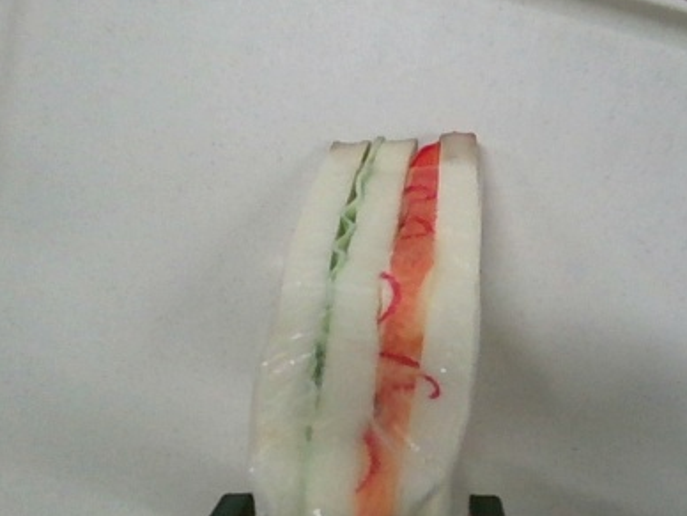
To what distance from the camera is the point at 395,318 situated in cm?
16.7

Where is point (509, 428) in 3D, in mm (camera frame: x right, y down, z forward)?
(54, 55, 217)

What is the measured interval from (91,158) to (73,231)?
0.082ft

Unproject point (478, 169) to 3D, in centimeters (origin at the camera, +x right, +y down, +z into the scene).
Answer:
(4.2, -2.7, 21.2)

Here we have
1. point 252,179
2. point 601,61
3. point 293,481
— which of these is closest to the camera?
point 293,481

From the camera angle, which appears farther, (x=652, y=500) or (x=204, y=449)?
(x=204, y=449)

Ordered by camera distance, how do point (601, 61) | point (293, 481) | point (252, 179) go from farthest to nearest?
point (252, 179), point (601, 61), point (293, 481)

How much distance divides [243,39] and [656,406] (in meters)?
0.174

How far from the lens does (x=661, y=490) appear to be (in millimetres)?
209

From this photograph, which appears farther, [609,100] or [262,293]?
[262,293]

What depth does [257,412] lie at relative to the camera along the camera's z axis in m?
0.160

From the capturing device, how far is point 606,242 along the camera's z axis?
0.207 meters

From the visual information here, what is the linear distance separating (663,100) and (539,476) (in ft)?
0.408

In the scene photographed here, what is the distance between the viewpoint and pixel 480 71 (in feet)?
0.689

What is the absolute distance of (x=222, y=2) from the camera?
0.224m

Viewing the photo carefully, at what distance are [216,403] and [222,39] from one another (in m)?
0.118

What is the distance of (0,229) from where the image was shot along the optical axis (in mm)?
244

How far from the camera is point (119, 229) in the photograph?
236mm

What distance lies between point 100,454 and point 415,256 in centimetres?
14.1

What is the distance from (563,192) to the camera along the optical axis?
8.19 inches

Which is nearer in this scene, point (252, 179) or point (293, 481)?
point (293, 481)

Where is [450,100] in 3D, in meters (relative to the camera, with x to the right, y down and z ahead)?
(0.033, -0.048, 0.212)

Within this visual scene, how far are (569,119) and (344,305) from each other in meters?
0.094
